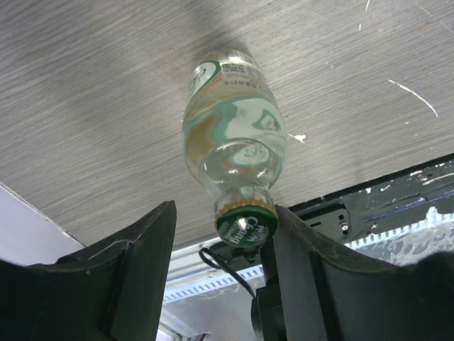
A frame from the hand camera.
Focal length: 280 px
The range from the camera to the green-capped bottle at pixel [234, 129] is 5.5 inches.
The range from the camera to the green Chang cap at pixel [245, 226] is 4.7 inches.
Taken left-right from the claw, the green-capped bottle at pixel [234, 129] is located 0.2 inches to the right.
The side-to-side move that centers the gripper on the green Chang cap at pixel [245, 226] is 0.4 inches to the right.
